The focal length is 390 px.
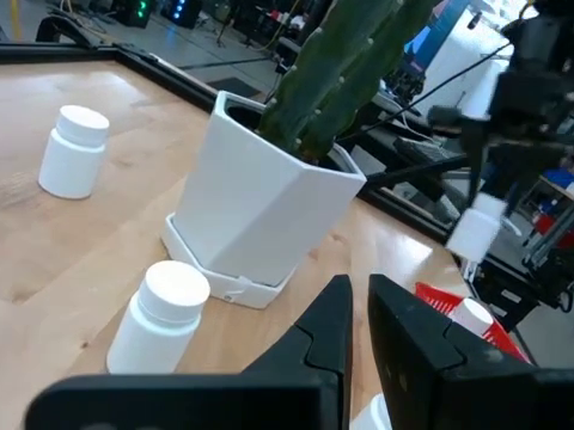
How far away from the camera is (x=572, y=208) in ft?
11.31

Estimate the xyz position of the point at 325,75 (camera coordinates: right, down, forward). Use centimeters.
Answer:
(2.9, -10.1, 28.0)

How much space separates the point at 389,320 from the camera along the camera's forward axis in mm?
81

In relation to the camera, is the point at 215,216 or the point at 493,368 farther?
the point at 215,216

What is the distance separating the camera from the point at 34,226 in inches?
12.03

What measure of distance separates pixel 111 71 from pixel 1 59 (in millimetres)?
182

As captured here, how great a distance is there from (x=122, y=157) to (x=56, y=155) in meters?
0.12

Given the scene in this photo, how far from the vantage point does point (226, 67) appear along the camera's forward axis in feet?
13.15

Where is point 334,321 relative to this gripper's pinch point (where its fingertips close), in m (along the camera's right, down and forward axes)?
(-0.011, 0.001, -0.033)

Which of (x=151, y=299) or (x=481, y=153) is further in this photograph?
(x=481, y=153)

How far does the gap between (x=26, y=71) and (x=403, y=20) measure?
0.48 metres

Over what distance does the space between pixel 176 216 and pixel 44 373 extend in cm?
15.1

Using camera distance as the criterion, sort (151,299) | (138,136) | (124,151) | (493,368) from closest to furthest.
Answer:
(493,368) → (151,299) → (124,151) → (138,136)

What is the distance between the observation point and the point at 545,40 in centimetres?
36.0

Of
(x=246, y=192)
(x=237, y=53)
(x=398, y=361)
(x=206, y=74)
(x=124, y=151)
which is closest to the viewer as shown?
(x=398, y=361)

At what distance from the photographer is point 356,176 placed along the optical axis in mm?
307

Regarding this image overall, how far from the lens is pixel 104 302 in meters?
0.28

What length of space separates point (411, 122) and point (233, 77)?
288.1cm

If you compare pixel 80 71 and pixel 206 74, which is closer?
pixel 80 71

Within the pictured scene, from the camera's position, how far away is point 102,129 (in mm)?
332

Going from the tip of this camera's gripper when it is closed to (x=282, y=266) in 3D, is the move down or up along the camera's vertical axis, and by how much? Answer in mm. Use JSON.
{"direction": "down", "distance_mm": 24}

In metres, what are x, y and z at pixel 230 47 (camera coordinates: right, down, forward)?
(-0.650, -1.953, 4.582)

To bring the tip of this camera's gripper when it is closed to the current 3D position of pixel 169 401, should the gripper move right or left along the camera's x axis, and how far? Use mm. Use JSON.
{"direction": "left", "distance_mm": 31}

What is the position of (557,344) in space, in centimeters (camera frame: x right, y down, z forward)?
(212.9, 102.2, 283.2)

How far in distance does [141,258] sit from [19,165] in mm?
139

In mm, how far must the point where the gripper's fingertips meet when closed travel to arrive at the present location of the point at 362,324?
310

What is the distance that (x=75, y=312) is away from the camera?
0.855ft
